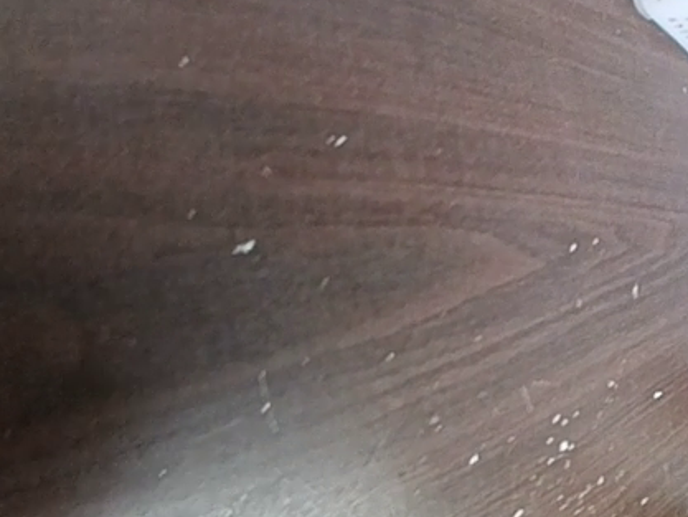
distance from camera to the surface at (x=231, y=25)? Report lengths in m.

0.157 metres

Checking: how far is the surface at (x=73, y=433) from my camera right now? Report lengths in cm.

12.2 centimetres

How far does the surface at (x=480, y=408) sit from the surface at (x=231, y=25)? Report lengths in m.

0.159 metres

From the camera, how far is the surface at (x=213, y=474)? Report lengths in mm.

141 millimetres

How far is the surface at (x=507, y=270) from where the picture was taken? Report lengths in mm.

214 millimetres

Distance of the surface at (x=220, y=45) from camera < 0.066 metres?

nope

